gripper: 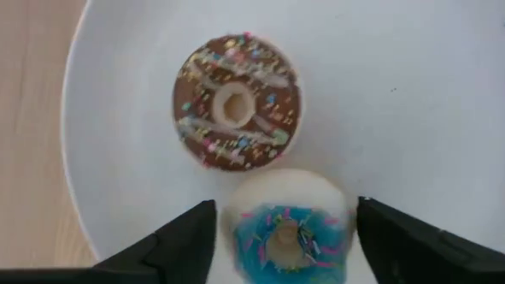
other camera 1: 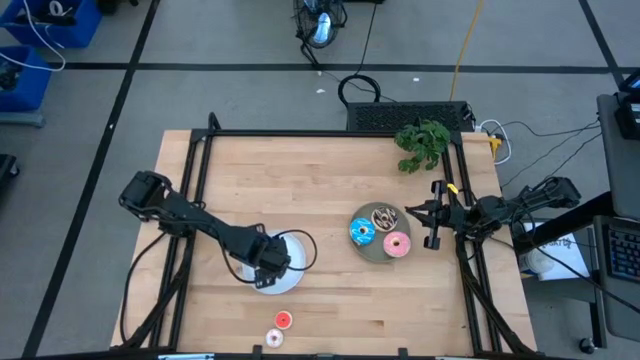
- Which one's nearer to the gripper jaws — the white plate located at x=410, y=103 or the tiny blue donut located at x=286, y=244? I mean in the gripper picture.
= tiny blue donut
